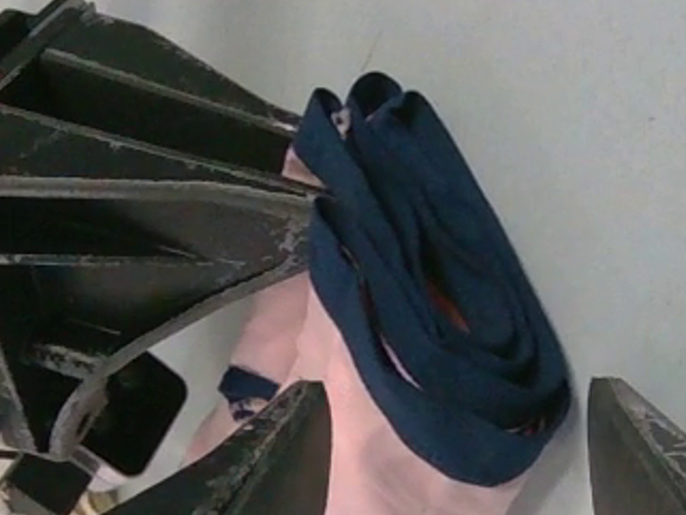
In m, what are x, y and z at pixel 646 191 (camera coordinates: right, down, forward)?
(0.045, -0.010, 0.133)

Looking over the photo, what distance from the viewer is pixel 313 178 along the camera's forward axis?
7.35 inches

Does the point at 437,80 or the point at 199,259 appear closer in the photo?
the point at 437,80

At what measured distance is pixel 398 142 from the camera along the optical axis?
6.95 inches

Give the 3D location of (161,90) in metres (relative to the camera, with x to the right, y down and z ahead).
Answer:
(-0.038, -0.036, 0.205)

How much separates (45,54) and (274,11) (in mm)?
57

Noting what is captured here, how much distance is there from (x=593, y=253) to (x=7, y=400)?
0.149 metres

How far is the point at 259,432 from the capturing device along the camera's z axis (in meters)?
0.117

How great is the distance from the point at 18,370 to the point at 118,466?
9.3cm

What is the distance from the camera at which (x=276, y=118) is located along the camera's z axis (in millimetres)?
201

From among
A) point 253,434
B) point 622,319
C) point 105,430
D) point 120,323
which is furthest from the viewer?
point 105,430

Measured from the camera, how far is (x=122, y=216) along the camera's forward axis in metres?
0.200

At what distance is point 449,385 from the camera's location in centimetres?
15.8

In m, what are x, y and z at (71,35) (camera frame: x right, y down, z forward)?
(-0.060, -0.050, 0.217)

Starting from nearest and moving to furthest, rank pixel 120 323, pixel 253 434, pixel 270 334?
1. pixel 253 434
2. pixel 120 323
3. pixel 270 334

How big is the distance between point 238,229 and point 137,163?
23 millimetres

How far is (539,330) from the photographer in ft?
0.521

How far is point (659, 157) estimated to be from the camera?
0.425ft

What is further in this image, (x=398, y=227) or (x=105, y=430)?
(x=105, y=430)

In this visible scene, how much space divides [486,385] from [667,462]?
0.193 ft

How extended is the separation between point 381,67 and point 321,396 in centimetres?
8.6

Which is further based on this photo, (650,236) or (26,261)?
(26,261)

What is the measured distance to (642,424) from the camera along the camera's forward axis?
4.44 inches
